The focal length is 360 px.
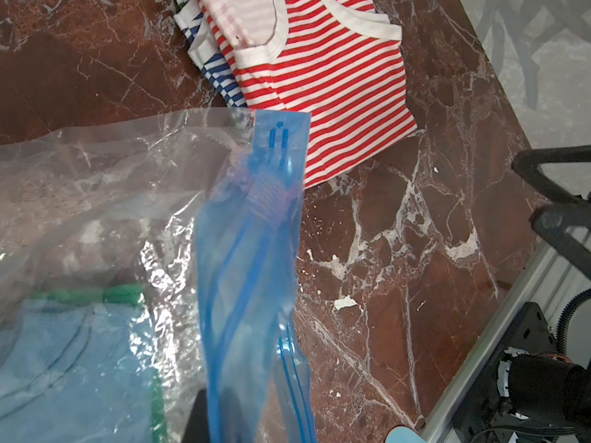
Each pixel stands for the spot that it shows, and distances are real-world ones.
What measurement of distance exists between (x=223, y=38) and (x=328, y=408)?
1.043 ft

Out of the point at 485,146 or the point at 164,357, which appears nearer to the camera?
the point at 164,357

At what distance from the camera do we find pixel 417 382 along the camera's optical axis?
417 millimetres

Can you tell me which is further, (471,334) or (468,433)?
(471,334)

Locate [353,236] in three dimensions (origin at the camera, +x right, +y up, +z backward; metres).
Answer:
(0.054, -0.014, -0.387)

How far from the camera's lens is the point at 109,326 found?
21.5 cm

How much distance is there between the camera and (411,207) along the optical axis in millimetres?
441

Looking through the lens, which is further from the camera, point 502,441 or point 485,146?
point 485,146

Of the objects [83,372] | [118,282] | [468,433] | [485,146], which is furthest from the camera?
[485,146]

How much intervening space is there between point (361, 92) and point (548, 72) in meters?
0.373

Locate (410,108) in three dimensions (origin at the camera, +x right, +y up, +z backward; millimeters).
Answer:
(130, 127, -460)

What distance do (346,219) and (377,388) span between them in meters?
0.158

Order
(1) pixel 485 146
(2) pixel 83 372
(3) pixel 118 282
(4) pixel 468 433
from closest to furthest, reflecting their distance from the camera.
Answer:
(2) pixel 83 372 → (3) pixel 118 282 → (4) pixel 468 433 → (1) pixel 485 146

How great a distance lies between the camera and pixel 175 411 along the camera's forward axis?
249 millimetres

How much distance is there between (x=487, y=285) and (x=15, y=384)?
0.501 m

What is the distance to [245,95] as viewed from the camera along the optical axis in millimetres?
284

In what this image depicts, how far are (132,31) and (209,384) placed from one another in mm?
260

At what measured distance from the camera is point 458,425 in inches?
17.02

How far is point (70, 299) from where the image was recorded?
21.5cm

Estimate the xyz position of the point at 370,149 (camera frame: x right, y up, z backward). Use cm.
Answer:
(6.8, 6.6, -37.0)

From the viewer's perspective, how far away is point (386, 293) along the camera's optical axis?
0.406 m

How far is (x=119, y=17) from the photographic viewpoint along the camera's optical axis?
26.4 cm

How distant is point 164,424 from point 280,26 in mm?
314
